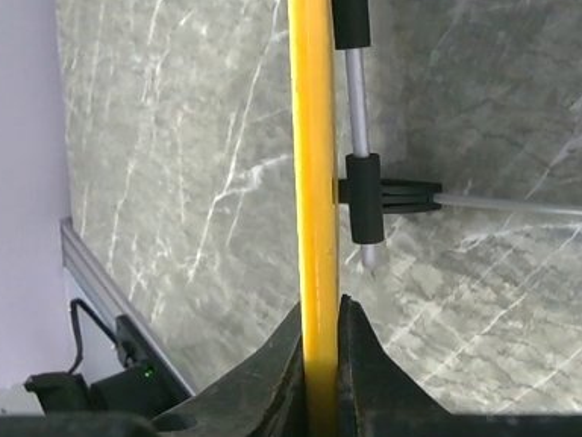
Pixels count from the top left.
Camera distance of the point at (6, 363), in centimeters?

approximately 89.8 centimeters

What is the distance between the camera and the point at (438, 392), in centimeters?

approximately 31.6 centimeters

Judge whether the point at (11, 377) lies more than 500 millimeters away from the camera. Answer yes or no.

yes

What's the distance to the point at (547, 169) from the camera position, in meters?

approximately 0.236 meters

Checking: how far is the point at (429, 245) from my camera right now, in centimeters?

approximately 29.9 centimeters

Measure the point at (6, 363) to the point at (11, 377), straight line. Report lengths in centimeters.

approximately 3.0 centimeters

